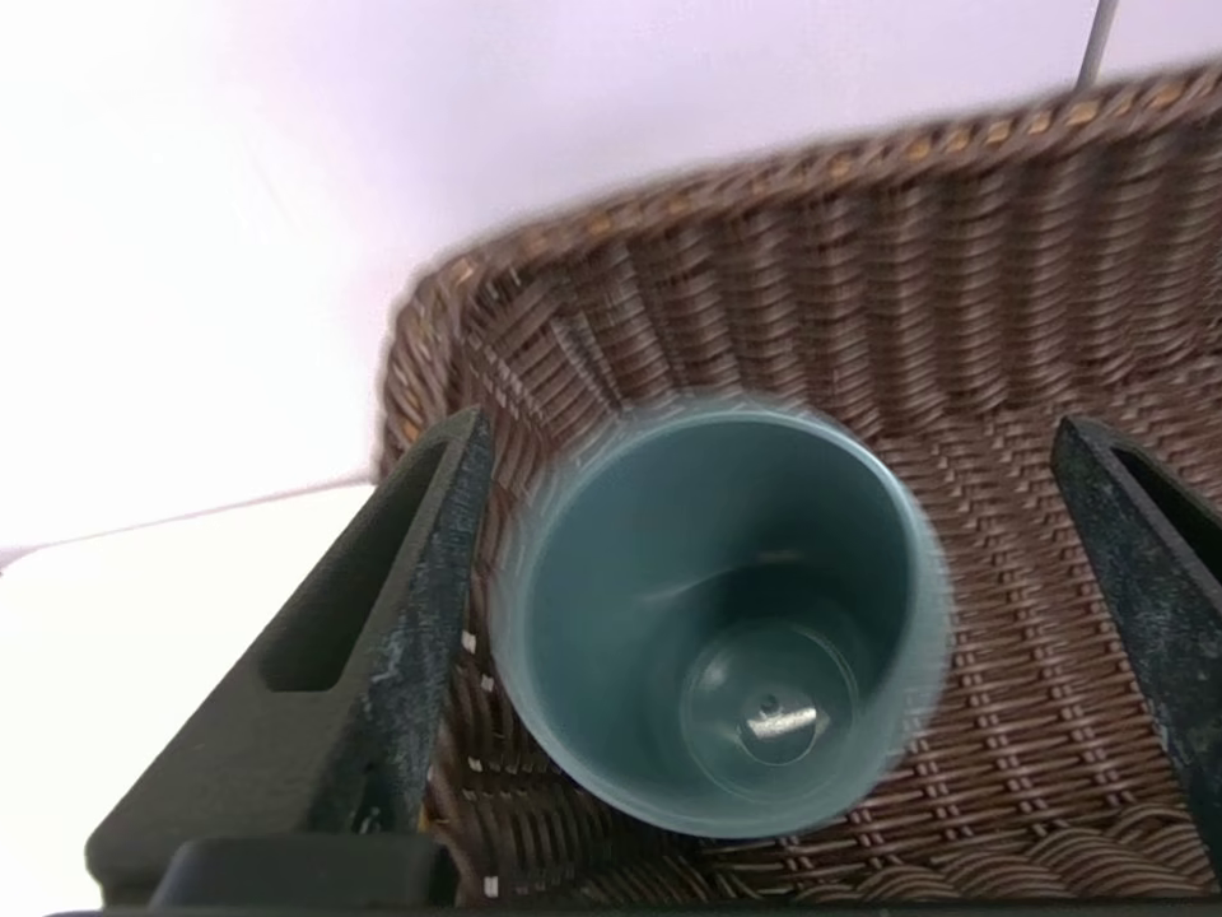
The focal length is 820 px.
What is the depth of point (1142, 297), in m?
0.250
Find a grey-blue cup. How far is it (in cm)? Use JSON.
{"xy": [710, 721], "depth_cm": 23.4}
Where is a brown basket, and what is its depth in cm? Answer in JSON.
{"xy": [1198, 252], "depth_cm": 24.0}
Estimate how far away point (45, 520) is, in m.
0.309
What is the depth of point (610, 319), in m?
0.225
